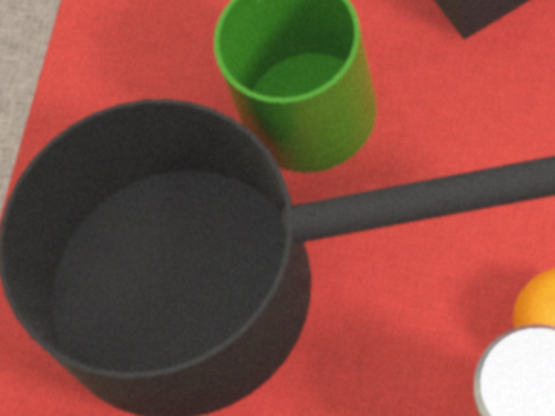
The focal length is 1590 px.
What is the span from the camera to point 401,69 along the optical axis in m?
1.03

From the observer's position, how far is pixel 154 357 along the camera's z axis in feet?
3.19

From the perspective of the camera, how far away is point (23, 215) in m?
0.94

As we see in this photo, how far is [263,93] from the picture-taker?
103.1 centimetres

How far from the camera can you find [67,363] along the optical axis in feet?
2.89

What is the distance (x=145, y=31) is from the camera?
1068 mm

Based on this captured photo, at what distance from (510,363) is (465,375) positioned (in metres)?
0.13

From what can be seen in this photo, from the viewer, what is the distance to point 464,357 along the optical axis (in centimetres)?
94.5

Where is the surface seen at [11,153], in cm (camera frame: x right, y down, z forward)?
(-30.1, -6.2, 182.6)

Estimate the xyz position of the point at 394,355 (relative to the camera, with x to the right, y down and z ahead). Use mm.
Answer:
(70, 89, 952)

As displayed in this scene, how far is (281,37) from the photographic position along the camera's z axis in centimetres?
101.3

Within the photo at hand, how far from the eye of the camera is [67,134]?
93.9 centimetres

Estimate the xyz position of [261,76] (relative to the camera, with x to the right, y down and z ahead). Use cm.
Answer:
(-1.0, -8.5, 103.6)
